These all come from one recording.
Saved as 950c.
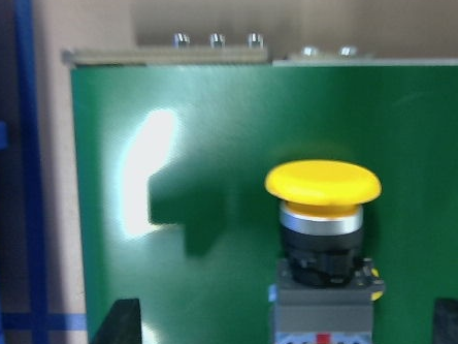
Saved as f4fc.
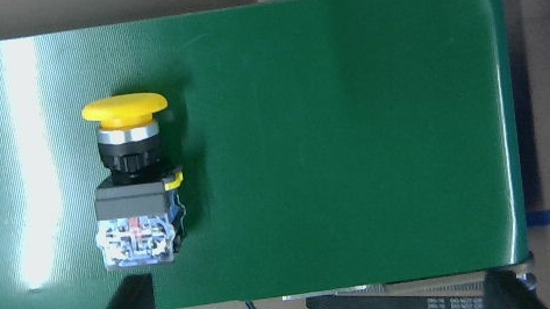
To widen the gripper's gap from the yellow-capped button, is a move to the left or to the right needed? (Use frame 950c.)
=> left
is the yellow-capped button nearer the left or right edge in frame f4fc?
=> left
